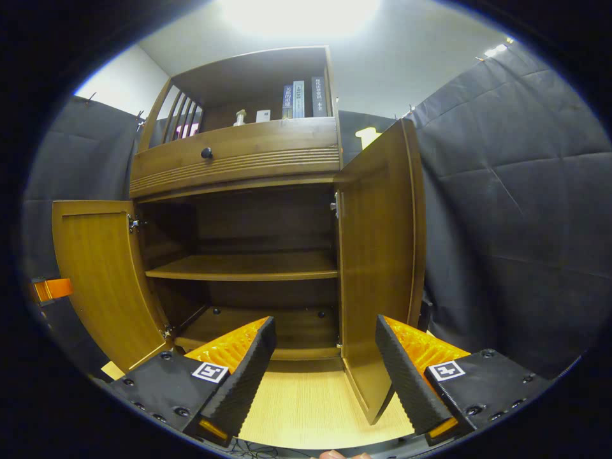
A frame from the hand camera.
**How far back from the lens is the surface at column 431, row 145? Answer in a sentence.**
The depth of the surface at column 431, row 145 is 90.3 cm.

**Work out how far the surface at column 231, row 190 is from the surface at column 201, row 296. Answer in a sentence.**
The actual distance between the surface at column 231, row 190 and the surface at column 201, row 296 is close to 64.6 cm.

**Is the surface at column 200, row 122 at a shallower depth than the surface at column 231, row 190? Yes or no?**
no

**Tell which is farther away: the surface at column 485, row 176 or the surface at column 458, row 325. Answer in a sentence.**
In terms of distance to the camera, between the surface at column 485, row 176 and the surface at column 458, row 325 the larger belongs to the surface at column 458, row 325.

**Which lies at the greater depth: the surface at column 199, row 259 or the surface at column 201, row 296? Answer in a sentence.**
When the surface at column 199, row 259 and the surface at column 201, row 296 are compared by camera distance, the farther is the surface at column 201, row 296.

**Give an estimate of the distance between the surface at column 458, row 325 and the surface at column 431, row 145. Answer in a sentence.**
Taking depth into account, the surface at column 458, row 325 and the surface at column 431, row 145 are 111.6 cm apart.

